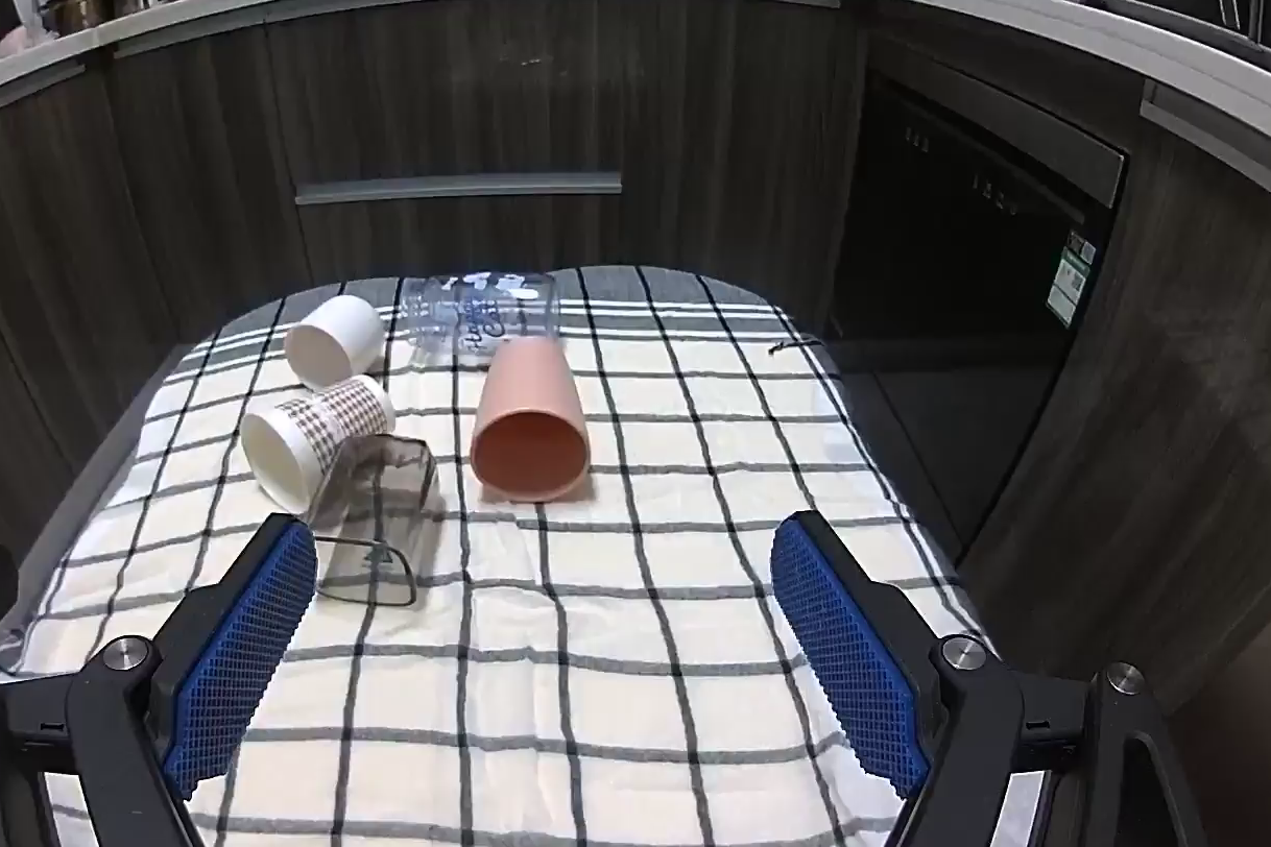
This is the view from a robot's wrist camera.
Between the claim that the patterned paper cup @ (x=292, y=440) is further left than the pink cup @ (x=530, y=450) and the claim that the pink cup @ (x=530, y=450) is further left than the patterned paper cup @ (x=292, y=440), which is mistaken, the second claim or the first claim? The second claim.
For an observer opposite the camera and looking at it, does the patterned paper cup @ (x=292, y=440) appear to the left of the pink cup @ (x=530, y=450)? No.
